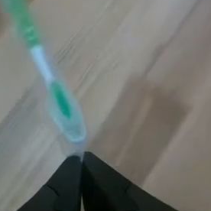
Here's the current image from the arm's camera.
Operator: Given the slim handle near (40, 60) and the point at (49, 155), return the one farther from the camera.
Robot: slim handle near (40, 60)
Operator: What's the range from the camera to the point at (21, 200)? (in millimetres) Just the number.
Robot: 126
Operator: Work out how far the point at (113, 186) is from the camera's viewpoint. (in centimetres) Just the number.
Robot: 7.3
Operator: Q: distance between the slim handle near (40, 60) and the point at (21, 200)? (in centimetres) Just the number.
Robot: 8.6
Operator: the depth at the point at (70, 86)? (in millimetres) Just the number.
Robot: 151
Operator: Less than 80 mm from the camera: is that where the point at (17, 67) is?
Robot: no
